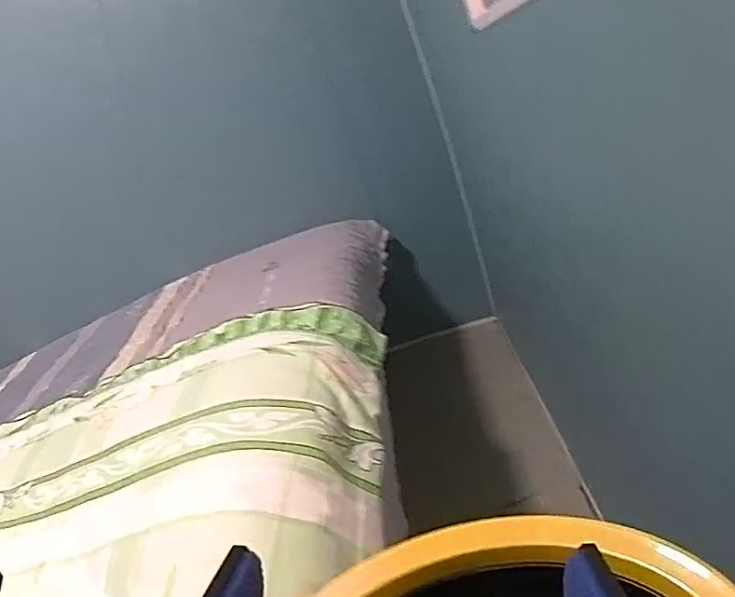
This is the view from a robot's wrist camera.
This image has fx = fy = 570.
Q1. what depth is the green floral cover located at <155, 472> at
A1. About 55.7 cm

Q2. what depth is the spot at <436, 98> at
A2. About 162.2 cm

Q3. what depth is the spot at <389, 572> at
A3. About 29.3 cm

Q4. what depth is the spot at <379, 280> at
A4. About 140.8 cm

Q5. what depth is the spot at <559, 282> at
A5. About 86.8 cm

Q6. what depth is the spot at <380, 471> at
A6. About 58.4 cm

